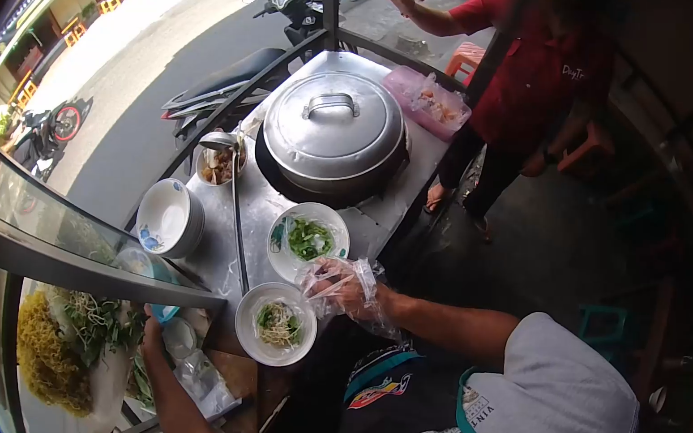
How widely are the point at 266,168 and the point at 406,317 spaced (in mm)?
533

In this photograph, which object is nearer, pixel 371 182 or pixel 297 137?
pixel 297 137

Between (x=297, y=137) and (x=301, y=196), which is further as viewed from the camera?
(x=301, y=196)

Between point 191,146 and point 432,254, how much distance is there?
4.417 feet

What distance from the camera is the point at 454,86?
2.169 ft

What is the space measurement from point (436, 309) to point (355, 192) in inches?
15.19

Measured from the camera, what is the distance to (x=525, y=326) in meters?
0.294

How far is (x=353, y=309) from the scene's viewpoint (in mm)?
349

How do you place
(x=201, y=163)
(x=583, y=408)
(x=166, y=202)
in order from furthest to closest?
(x=201, y=163) > (x=166, y=202) > (x=583, y=408)

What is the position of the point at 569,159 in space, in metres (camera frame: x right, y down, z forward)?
(1.737, -0.479, 1.612)

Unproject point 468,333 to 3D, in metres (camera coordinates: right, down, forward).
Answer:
(0.173, 0.168, 0.344)

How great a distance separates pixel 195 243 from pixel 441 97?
76.1 cm

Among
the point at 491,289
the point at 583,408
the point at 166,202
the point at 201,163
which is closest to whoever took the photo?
the point at 583,408

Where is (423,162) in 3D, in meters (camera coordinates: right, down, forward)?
(0.202, -0.145, 0.706)

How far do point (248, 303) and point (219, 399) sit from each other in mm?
248

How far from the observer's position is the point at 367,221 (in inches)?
25.88

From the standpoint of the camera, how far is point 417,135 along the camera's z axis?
0.728 m

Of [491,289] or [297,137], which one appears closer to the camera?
[297,137]

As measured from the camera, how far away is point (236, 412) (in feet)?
1.550

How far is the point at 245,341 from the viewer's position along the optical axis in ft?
1.651

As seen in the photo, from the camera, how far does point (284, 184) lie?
69.1 cm

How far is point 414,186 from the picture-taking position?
68.7 centimetres

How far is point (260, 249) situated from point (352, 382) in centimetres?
38.6
